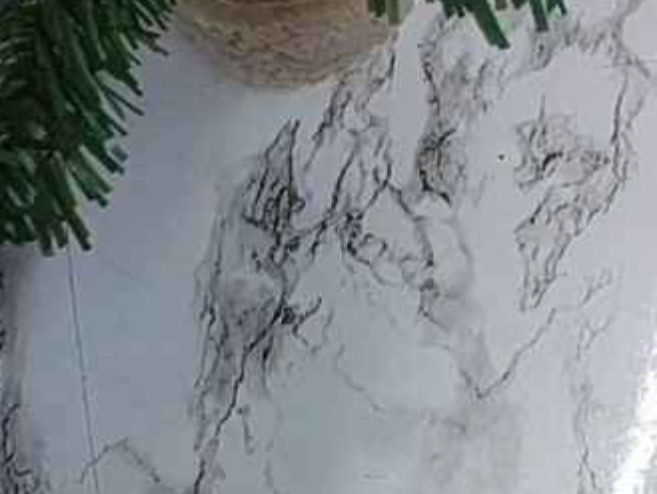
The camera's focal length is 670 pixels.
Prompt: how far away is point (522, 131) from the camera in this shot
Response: roughly 0.225 metres

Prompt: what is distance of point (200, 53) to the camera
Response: roughly 0.241 metres

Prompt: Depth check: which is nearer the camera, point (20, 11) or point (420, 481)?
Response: point (20, 11)

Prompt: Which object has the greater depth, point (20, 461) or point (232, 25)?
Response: point (20, 461)

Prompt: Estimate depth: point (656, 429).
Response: roughly 0.200 metres

